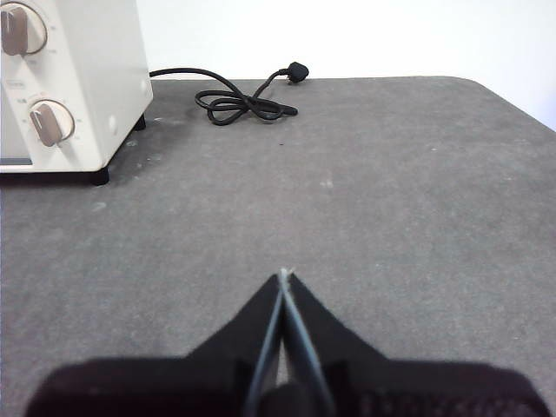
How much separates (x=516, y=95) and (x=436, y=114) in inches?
11.91

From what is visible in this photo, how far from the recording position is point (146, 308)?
27.1 centimetres

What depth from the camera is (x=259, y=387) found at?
0.264 ft

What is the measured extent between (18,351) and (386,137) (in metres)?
0.447

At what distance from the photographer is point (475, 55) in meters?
0.730

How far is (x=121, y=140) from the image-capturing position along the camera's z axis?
423 mm

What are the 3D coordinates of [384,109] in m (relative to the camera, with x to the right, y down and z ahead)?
(0.154, -0.151, 0.608)

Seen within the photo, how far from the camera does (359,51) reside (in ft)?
2.364

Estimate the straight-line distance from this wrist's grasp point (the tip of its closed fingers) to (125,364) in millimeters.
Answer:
81

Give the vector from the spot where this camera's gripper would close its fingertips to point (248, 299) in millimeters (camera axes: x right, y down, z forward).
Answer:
(-26, 40, 146)

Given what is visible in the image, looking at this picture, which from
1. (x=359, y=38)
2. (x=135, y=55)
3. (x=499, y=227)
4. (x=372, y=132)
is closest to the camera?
(x=499, y=227)

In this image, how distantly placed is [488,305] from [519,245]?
0.286 feet

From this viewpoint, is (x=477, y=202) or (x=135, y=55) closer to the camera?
(x=477, y=202)

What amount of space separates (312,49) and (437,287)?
21.70 inches

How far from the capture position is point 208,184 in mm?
413

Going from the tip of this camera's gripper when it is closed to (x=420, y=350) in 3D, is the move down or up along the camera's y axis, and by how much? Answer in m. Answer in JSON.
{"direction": "down", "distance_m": 0.065}

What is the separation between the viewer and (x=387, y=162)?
45.9 cm

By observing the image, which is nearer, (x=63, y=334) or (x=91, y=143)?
(x=63, y=334)

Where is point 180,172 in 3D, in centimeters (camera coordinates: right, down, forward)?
(-11.6, -3.9, 43.3)

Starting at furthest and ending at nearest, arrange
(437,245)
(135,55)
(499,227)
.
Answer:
(135,55) → (499,227) → (437,245)

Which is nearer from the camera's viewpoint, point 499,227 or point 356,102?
point 499,227

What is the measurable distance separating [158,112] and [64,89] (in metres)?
0.260

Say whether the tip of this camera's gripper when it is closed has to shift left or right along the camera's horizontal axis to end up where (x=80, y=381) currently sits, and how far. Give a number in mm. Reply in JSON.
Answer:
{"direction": "left", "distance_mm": 27}

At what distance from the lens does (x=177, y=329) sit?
0.844ft

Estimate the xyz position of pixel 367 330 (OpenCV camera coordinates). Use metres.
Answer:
(0.054, 0.082, 0.259)

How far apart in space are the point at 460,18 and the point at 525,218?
480mm

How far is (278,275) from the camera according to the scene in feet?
0.409
